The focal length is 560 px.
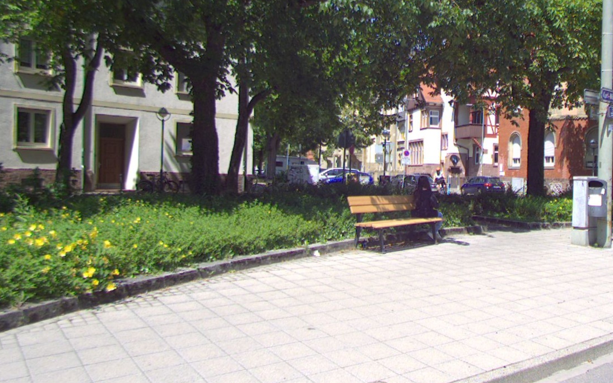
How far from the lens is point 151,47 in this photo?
11916mm

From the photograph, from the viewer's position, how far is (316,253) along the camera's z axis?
27.3 ft

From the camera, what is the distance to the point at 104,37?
10199mm

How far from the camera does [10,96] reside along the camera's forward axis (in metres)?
24.5

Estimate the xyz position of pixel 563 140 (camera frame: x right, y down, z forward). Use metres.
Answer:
(16.69, -3.17, 34.20)

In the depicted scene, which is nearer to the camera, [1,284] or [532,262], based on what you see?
[1,284]

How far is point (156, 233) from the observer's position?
267 inches

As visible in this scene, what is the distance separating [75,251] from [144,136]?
2316 cm

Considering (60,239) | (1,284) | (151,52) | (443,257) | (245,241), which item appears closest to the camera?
(1,284)

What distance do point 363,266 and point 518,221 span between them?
7457 millimetres

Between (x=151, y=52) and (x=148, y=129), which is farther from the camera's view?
(x=148, y=129)

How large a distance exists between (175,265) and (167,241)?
28cm

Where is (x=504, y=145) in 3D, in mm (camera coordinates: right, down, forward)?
(15655, -3523, 42276)

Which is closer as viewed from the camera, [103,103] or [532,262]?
[532,262]

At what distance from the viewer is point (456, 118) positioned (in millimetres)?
55895

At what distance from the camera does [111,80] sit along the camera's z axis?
27.2 meters

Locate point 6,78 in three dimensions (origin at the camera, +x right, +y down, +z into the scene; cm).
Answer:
(-1185, -439, 2434)

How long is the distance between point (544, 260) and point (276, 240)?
13.5 feet

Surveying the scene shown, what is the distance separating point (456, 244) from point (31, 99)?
69.9ft

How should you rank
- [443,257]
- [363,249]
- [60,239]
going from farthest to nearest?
[363,249] > [443,257] > [60,239]

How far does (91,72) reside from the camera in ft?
86.4

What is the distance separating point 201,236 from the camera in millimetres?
7087

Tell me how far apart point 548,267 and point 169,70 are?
871 cm
